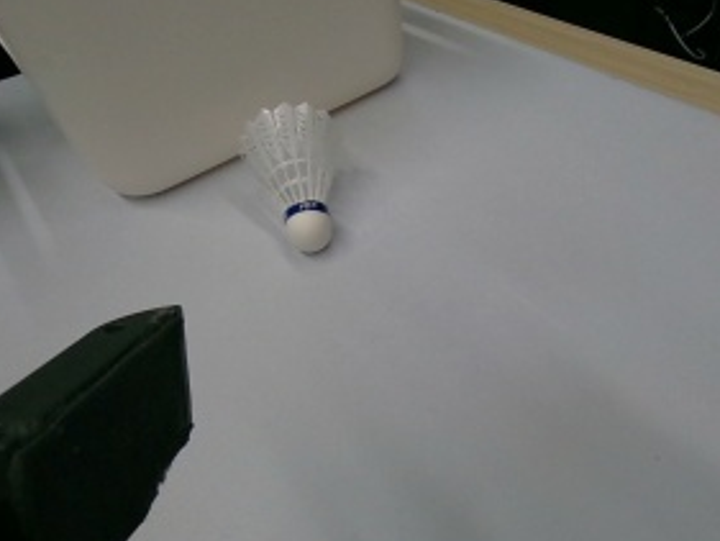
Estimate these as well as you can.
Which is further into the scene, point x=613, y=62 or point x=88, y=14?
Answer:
point x=613, y=62
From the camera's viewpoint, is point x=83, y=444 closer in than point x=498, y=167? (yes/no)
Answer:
yes
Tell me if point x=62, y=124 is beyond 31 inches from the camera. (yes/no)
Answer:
no
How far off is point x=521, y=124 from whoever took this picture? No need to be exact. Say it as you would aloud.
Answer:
fifteen inches
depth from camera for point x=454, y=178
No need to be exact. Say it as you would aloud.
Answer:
fourteen inches
